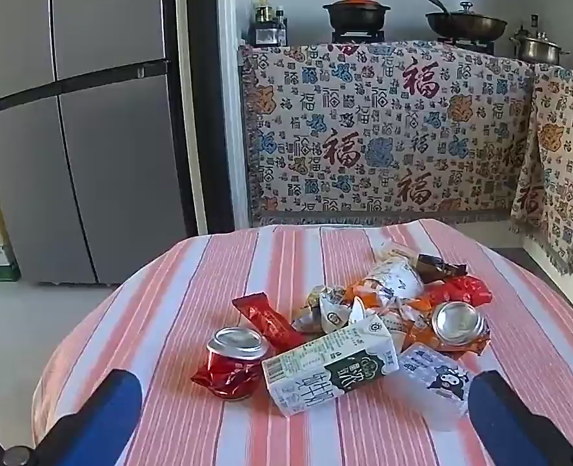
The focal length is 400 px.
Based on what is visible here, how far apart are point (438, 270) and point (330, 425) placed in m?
0.27

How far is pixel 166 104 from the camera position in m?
1.10

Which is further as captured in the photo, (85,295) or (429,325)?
(85,295)

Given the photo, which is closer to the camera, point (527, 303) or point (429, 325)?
point (429, 325)

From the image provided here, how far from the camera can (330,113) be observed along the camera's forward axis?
3.775 ft

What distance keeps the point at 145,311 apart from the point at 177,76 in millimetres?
828

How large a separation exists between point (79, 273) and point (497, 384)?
1562mm

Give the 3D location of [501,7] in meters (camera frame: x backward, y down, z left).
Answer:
(-1.427, -1.069, -0.978)

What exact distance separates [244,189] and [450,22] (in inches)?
37.65

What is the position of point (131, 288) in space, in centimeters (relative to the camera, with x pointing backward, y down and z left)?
(-54.4, 7.8, 22.7)

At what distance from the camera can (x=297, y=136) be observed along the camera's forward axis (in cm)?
118.8

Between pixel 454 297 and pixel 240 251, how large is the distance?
342mm

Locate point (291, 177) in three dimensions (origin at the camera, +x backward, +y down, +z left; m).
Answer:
(-1.244, -0.176, -0.017)

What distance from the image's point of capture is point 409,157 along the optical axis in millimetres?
1189

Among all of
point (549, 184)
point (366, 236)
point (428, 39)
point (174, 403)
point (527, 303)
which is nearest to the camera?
point (174, 403)

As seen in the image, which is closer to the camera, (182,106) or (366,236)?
(366,236)

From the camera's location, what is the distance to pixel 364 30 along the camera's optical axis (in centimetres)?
126.2

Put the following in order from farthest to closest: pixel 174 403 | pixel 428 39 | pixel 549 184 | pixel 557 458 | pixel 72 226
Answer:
pixel 428 39
pixel 72 226
pixel 549 184
pixel 174 403
pixel 557 458

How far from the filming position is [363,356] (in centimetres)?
32.3

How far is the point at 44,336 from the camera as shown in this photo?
1.22 metres

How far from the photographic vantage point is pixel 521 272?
536 mm

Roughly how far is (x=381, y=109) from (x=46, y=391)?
3.596 ft

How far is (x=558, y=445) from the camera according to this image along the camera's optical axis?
66mm
